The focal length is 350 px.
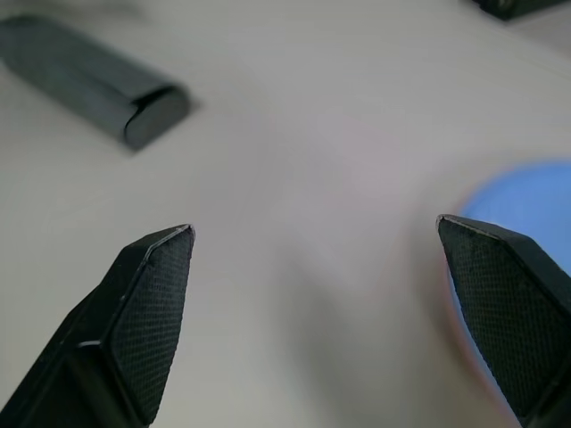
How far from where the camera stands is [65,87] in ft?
0.846

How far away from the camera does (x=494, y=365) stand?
7.4cm

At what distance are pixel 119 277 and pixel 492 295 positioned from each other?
77 mm

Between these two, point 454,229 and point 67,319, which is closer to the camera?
point 67,319

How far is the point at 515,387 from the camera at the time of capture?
0.223 feet

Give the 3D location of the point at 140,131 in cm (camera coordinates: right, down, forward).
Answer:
(-10.1, -5.8, 24.9)

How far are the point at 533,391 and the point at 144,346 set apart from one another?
0.236ft

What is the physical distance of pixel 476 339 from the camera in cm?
8.1

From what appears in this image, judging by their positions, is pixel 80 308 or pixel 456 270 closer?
pixel 80 308

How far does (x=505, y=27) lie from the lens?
41.4 cm

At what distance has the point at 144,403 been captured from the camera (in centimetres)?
6.5

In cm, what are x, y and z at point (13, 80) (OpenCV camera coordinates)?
(-23.2, -11.4, 30.1)

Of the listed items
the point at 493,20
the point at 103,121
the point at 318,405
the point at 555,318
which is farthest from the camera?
the point at 493,20

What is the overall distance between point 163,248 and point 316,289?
13.0cm

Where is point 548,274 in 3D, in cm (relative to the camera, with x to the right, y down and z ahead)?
(4.9, 1.1, 6.5)

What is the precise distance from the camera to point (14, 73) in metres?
0.292

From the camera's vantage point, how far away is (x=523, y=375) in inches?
2.60

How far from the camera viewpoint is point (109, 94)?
0.240 meters

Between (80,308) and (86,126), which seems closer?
(80,308)

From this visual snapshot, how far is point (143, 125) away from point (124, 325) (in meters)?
0.217

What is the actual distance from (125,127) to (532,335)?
0.804 ft

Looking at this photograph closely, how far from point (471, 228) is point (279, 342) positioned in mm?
116

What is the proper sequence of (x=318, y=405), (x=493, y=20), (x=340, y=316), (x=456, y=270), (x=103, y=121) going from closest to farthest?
1. (x=456, y=270)
2. (x=318, y=405)
3. (x=340, y=316)
4. (x=103, y=121)
5. (x=493, y=20)
